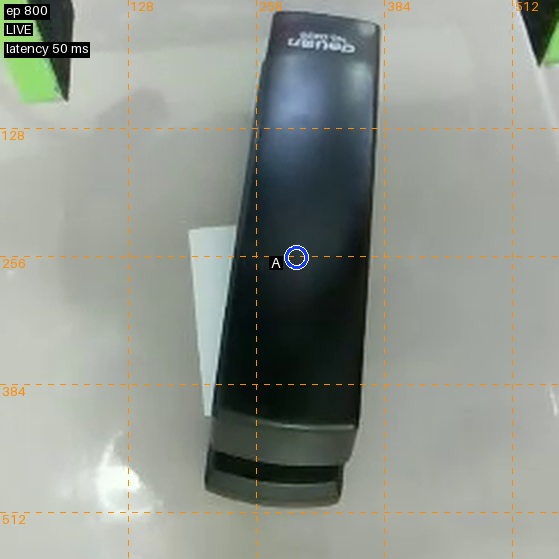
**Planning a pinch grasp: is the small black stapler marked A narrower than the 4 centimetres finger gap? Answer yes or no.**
yes

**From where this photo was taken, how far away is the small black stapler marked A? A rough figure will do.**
The small black stapler marked A appears at a camera distance of 17 centimetres.

